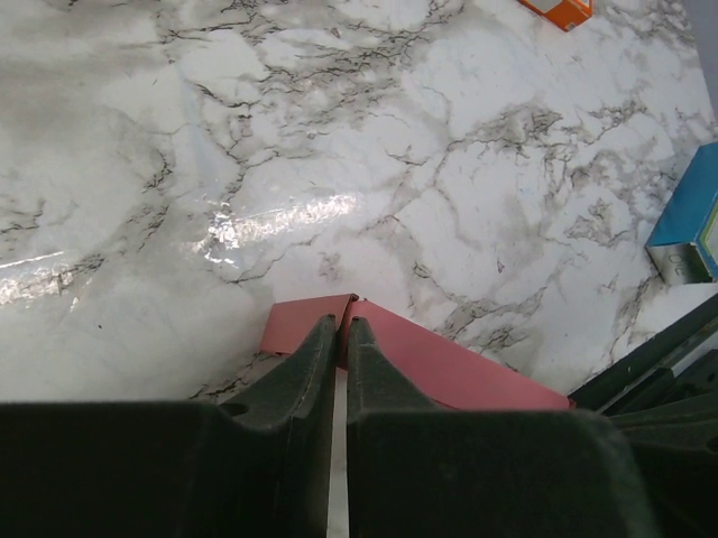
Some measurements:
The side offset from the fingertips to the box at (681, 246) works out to 28.4 centimeters to the right.
